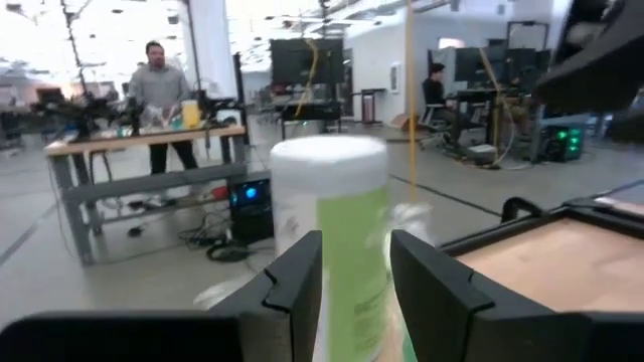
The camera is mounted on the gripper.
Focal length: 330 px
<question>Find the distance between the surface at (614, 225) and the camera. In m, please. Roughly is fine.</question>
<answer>About 0.6 m</answer>
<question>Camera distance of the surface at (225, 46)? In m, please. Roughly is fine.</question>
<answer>About 3.9 m</answer>
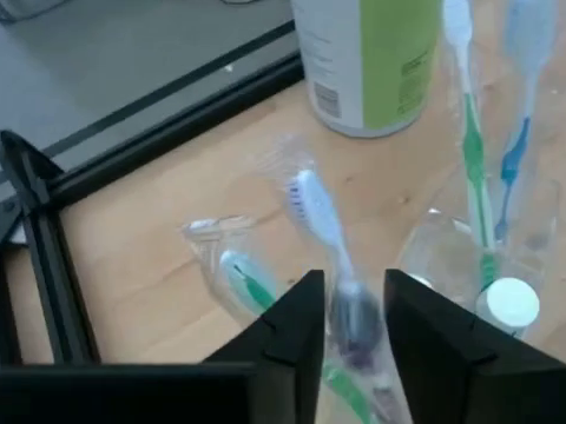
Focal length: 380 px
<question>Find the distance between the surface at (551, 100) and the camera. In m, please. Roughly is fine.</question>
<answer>About 0.3 m</answer>
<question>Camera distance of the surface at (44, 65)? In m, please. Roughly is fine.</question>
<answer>About 2.0 m</answer>
